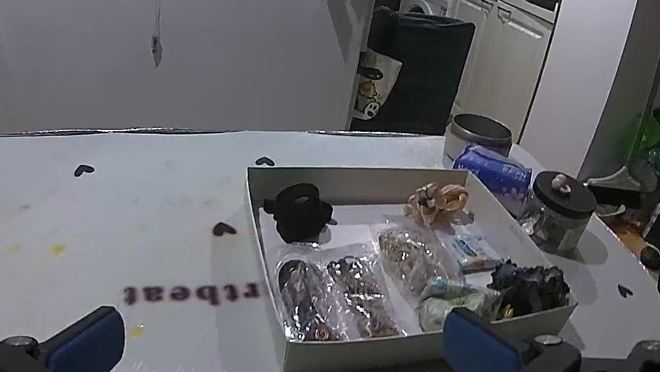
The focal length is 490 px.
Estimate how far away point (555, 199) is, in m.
0.575
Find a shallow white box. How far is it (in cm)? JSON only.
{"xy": [421, 347], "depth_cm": 40.3}
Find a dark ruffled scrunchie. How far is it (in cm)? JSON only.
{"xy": [531, 285], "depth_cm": 45.0}
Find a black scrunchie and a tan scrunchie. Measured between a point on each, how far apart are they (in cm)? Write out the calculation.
Black scrunchie: at (301, 211), depth: about 55.9 cm
Tan scrunchie: at (437, 202), depth: about 59.2 cm
Difference across the image: about 17.5 cm
Depth difference = 59.2 - 55.9 = 3.3 cm
Distance = sqrt(difference across the image^2 + depth difference^2) = sqrt(17.5^2 + 3.3^2) = 17.8 cm
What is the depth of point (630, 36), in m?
1.447
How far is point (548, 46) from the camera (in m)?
1.921
